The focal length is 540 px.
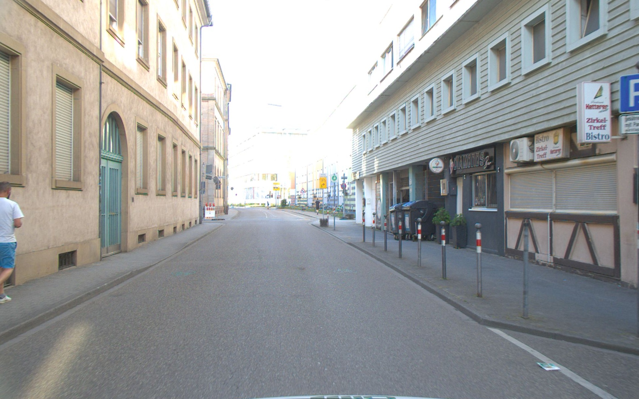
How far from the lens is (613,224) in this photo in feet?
32.3

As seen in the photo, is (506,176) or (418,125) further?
(418,125)

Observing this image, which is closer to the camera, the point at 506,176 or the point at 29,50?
the point at 29,50

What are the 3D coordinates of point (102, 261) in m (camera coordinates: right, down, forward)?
(-5.67, 1.59, 13.70)

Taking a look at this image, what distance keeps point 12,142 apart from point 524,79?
1079 centimetres

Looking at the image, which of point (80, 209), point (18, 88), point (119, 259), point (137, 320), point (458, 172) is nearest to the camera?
point (137, 320)

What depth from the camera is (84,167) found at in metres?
12.5

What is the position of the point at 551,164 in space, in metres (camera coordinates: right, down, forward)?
(5.04, -0.68, 11.94)

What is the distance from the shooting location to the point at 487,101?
14.7 m

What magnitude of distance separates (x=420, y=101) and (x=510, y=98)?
754 cm

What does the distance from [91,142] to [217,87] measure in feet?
129

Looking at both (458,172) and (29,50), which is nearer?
(29,50)

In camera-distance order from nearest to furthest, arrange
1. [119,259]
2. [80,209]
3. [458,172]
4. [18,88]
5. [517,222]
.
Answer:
[18,88]
[80,209]
[517,222]
[119,259]
[458,172]

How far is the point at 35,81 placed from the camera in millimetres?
10000

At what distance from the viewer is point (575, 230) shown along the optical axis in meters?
11.1

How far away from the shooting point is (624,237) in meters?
9.48

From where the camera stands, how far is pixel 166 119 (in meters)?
21.8

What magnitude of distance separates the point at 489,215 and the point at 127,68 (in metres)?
11.5

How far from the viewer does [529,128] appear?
12.4 meters

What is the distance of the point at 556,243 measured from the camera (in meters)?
11.8

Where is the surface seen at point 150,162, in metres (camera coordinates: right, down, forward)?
(-6.23, -1.15, 19.22)

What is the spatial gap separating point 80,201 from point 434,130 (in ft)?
39.2

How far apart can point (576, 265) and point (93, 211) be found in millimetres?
11057
